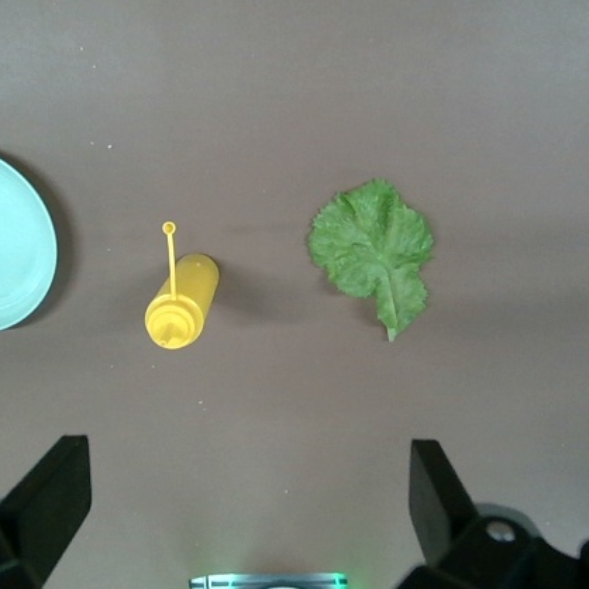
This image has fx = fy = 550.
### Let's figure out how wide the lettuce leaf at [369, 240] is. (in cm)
14.3 cm

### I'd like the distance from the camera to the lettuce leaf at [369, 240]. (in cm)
55.7 cm

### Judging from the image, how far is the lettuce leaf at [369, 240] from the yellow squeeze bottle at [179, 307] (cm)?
21.7 cm

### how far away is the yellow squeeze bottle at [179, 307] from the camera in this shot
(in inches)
17.1 in

